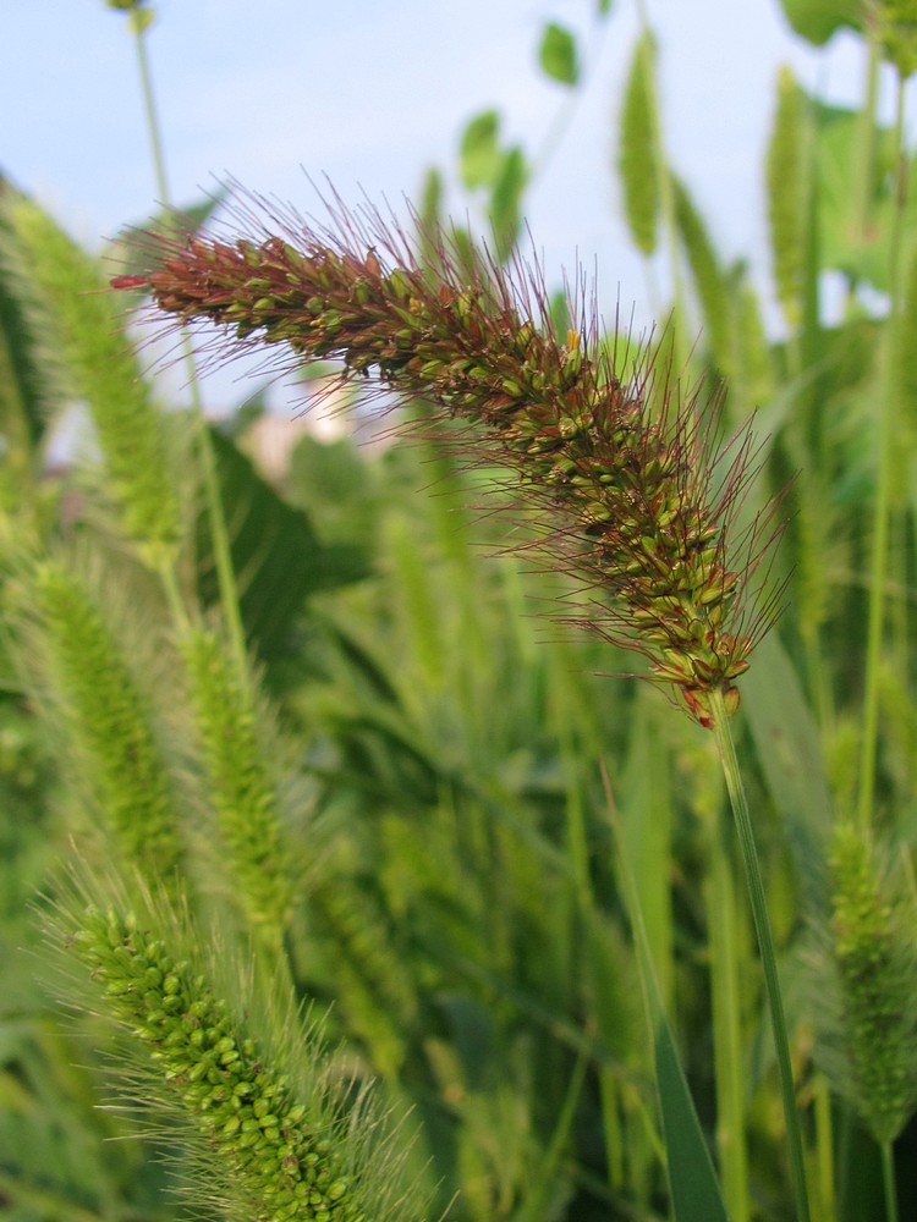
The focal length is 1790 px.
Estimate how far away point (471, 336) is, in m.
0.220
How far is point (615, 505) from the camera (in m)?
0.215
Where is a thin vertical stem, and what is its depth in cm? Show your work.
Location: (882, 489)
Opposite edges: (863, 825), (900, 80)
Apparent size = √((900 − 863)² + (825 − 80)²) = 746 px
Actual size ≈ 13.0 cm
Distance = focal length × actual size / apparent size = 1790 × 13.0 / 746 = 31.2 cm
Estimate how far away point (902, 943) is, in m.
0.260
